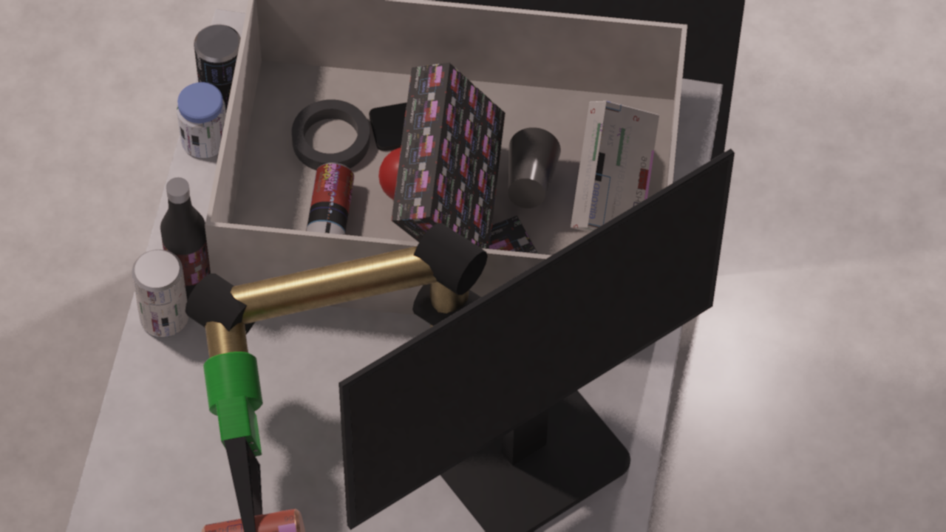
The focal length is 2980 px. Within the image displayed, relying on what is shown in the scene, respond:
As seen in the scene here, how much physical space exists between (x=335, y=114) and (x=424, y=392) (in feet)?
2.44

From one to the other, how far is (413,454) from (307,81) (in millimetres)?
771

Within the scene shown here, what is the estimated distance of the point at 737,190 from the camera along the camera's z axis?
5173 mm

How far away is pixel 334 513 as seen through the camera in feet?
12.60

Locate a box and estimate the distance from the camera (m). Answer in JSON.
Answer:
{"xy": [448, 156], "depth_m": 3.918}

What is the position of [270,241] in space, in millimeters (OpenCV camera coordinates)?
(-265, -32, 3890)

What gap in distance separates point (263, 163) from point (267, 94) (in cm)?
11.8

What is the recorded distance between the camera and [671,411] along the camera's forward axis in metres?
4.93

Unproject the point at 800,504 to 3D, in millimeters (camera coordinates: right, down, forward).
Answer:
(533, 388, 4841)

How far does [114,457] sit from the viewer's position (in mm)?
3882

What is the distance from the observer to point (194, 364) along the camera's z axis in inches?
155.86

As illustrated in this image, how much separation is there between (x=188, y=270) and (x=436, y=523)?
1.566ft

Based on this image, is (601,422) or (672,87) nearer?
(601,422)

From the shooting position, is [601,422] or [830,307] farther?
[830,307]

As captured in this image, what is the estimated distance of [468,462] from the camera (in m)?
3.87

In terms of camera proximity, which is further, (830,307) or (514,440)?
(830,307)

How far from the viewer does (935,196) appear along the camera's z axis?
516.9 centimetres

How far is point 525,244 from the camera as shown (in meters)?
4.03
